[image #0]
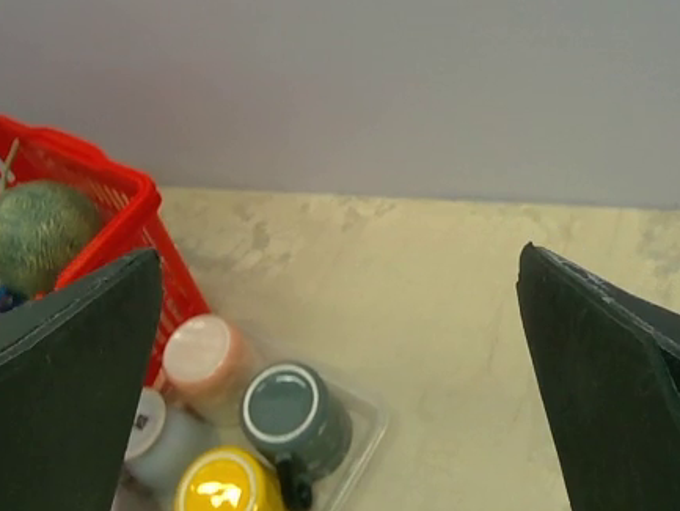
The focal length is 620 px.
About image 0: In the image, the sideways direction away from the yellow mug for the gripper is right.
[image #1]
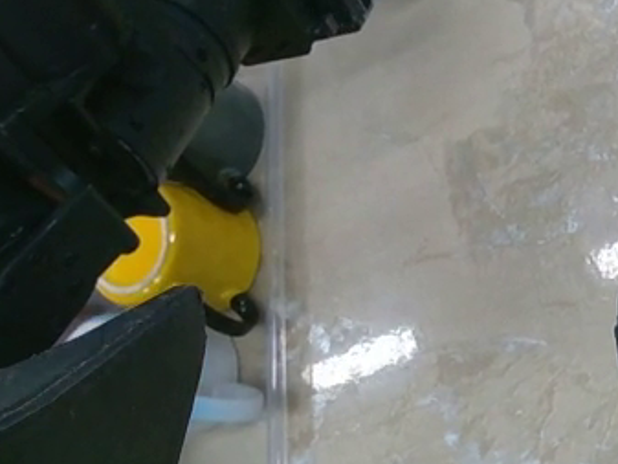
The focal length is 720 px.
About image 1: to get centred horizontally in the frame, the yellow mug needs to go right.
